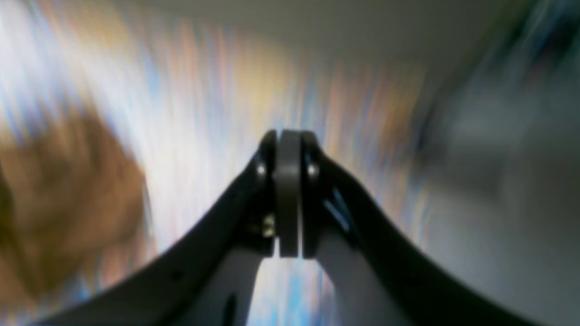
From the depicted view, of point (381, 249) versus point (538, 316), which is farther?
point (538, 316)

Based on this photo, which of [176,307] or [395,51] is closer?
[176,307]

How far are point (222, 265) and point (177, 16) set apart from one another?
51.5 centimetres

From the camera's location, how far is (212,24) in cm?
48.0

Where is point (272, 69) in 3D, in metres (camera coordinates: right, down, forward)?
(-0.029, -0.158, 0.504)

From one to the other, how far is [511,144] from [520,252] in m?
0.22

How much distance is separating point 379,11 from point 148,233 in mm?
461

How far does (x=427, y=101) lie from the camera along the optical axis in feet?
1.68

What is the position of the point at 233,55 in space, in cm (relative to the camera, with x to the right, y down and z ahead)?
(-9.4, -17.9, 49.7)

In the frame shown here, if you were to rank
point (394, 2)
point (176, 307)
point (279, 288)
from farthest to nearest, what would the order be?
1. point (394, 2)
2. point (279, 288)
3. point (176, 307)

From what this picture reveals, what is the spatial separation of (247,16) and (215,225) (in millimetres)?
472

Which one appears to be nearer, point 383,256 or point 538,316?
point 383,256

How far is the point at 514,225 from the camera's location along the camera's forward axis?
462mm

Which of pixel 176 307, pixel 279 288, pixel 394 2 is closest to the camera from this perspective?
pixel 176 307

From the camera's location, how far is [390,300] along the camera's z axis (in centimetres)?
5.2

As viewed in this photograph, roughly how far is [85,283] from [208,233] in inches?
11.86

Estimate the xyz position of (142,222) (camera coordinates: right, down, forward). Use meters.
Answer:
(-0.173, 0.070, 0.345)

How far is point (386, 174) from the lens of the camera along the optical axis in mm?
458

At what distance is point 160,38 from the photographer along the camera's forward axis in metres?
0.48

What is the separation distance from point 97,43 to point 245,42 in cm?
22.7

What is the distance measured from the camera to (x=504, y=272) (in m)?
0.41

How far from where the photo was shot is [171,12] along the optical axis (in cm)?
47.6

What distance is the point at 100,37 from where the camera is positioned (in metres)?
0.47
